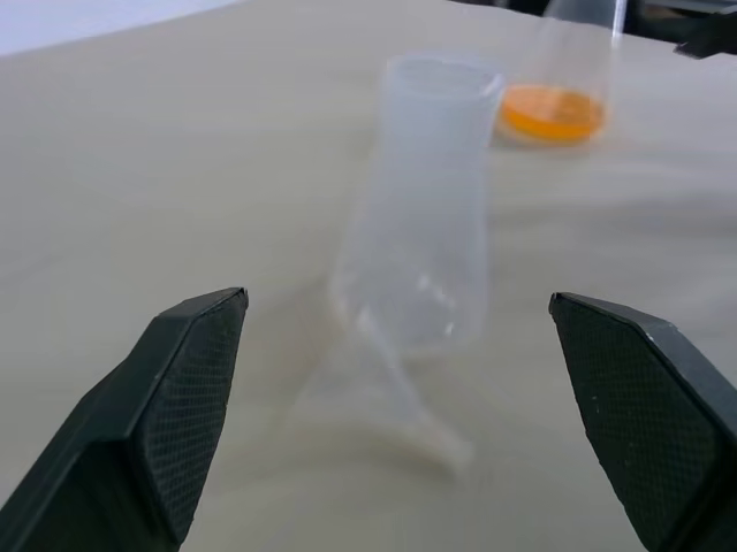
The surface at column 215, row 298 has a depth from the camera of 0.09 m.
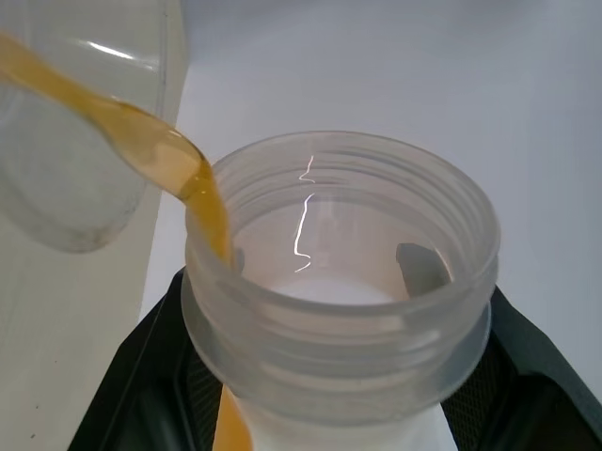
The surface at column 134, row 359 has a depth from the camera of 0.06 m.
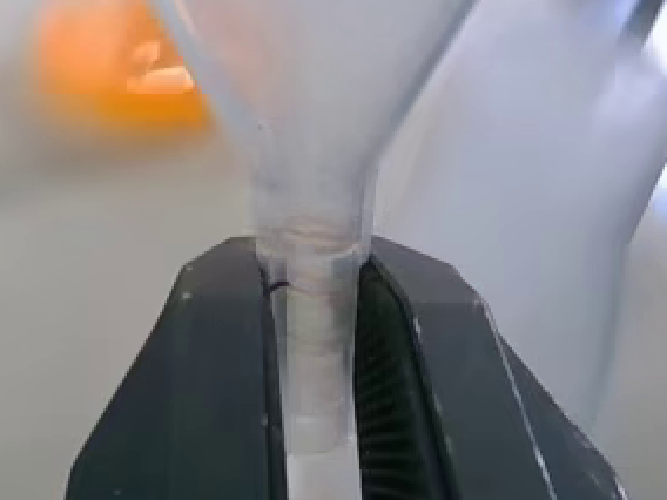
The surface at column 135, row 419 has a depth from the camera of 0.07 m.
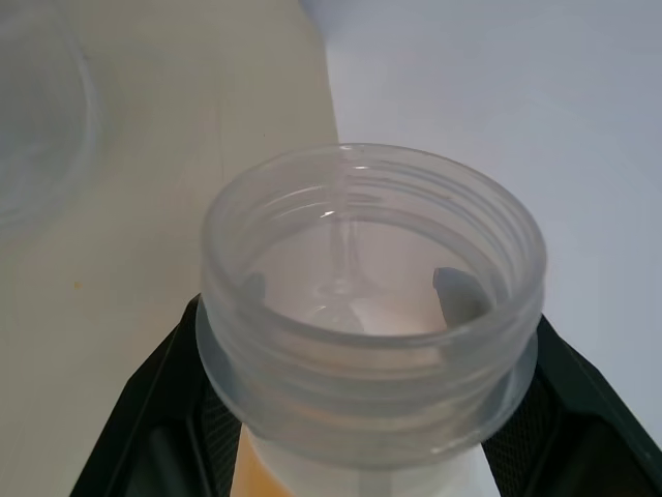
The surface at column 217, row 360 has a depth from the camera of 0.07 m.
